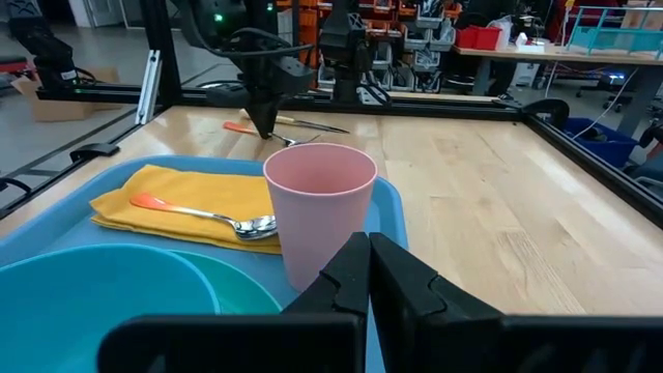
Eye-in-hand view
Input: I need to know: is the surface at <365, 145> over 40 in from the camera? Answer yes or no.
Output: no
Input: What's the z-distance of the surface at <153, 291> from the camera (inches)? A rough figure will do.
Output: about 8 in
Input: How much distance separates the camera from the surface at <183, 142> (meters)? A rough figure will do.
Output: about 0.51 m
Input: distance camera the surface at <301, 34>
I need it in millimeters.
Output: about 2347 mm
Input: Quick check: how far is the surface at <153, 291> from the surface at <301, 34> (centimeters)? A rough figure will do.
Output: about 243 cm
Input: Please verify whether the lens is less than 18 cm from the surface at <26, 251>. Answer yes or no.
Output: no
